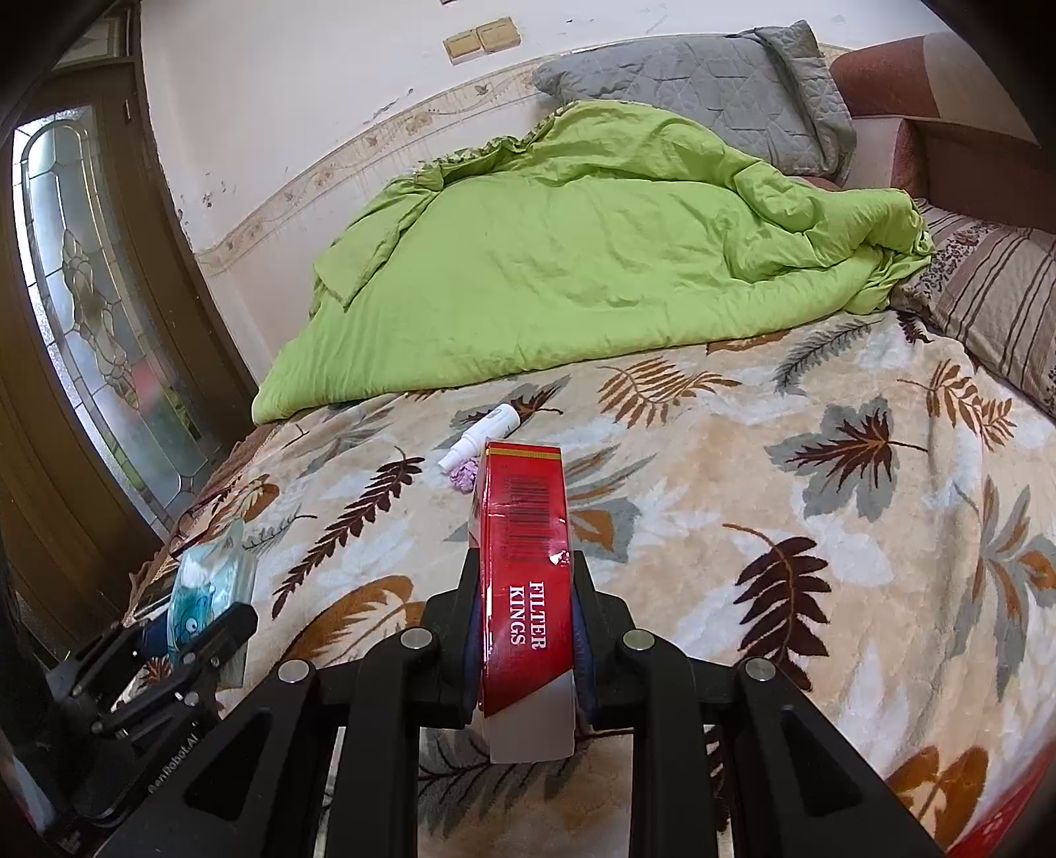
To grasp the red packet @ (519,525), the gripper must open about 0.8 inches.
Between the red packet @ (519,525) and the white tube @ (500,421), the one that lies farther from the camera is the white tube.
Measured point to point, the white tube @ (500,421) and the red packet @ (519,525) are 12.4 inches apart.
